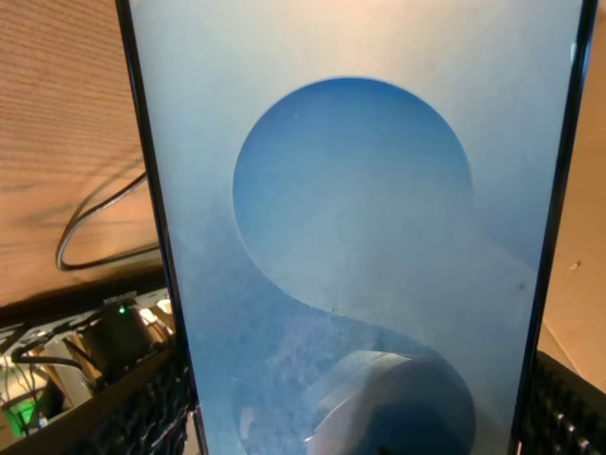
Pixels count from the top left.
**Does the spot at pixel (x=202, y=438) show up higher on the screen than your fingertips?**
No.

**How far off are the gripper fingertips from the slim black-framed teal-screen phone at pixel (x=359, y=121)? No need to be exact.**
About 0.06 m.

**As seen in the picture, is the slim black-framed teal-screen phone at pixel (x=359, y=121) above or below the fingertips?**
Above.

